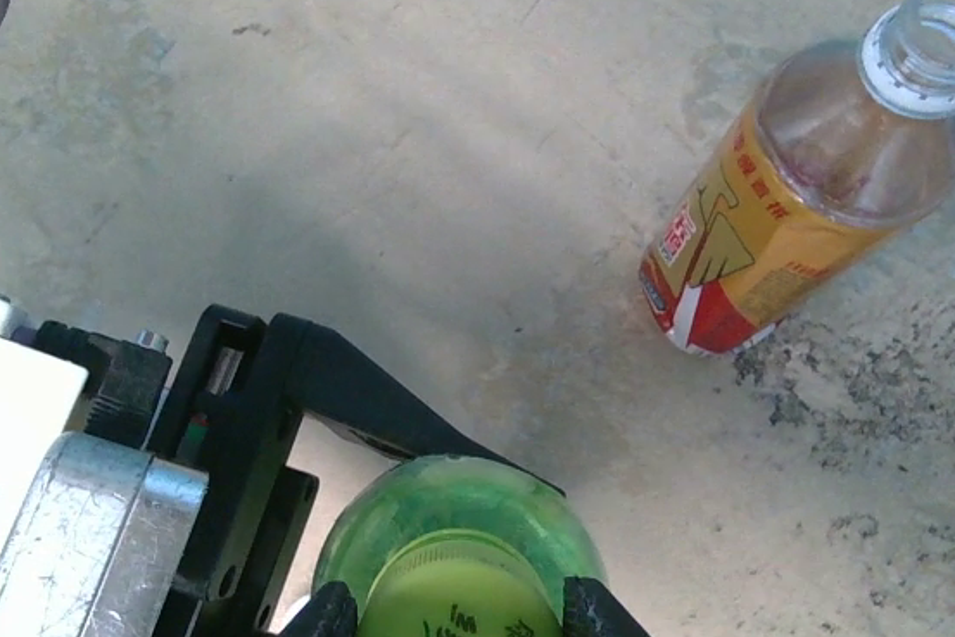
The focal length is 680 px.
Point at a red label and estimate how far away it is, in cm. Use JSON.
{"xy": [731, 251], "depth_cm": 24.0}
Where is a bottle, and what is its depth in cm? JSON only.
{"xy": [468, 501], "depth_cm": 12.7}
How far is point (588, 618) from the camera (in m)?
0.080
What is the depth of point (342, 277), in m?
0.348
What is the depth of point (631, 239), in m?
0.345
